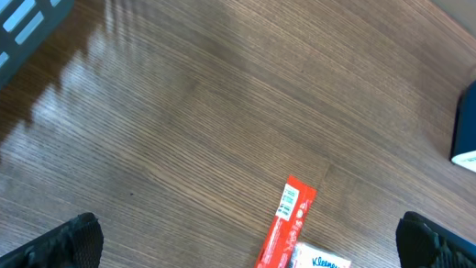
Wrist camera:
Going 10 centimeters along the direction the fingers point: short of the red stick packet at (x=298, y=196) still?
Yes.

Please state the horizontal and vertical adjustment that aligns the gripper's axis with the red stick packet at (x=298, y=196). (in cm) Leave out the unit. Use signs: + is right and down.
+4.8, +12.8

